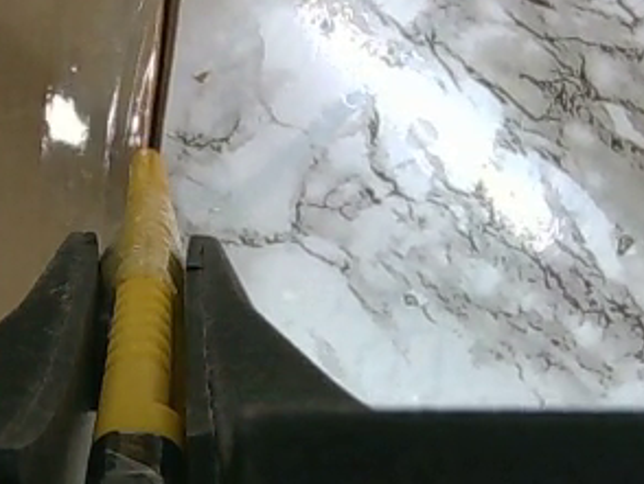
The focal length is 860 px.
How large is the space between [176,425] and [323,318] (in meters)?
0.188

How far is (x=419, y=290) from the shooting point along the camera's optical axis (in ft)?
0.927

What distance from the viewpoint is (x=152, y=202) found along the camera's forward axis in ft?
0.500

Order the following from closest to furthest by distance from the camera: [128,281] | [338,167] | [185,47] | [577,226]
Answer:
[128,281], [185,47], [338,167], [577,226]

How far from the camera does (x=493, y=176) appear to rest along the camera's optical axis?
275 millimetres

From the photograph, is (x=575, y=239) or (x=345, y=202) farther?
(x=575, y=239)

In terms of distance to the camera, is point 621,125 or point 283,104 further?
point 621,125

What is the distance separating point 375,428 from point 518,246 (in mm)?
255

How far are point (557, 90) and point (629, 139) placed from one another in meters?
0.029

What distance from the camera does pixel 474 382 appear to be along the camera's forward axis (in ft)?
0.979

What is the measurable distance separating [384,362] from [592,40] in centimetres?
11.8

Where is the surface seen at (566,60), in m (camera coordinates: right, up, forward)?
(0.072, 0.055, 0.266)

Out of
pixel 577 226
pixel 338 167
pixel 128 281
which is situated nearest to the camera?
pixel 128 281

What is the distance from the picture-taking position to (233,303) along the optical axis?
112mm

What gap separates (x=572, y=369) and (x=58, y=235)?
18.2cm

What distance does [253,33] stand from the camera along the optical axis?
244 mm

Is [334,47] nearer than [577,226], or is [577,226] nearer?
[334,47]

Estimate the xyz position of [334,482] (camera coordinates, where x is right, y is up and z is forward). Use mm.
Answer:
(0, -9, 35)

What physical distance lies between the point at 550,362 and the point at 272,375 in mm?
228

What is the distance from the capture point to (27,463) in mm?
66

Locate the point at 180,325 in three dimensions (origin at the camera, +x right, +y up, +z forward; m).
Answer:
(-0.019, -0.011, 0.116)

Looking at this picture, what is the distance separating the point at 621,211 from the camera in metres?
0.288

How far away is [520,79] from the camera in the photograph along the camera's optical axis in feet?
0.871
